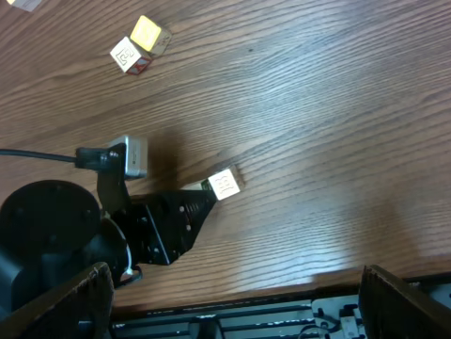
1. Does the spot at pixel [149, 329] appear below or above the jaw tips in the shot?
Below.
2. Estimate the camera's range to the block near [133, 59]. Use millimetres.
356 mm.
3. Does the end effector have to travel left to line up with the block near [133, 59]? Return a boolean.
True
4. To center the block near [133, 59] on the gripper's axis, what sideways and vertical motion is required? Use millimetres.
119 mm left; 39 mm up.
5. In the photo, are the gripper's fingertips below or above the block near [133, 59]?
Below.
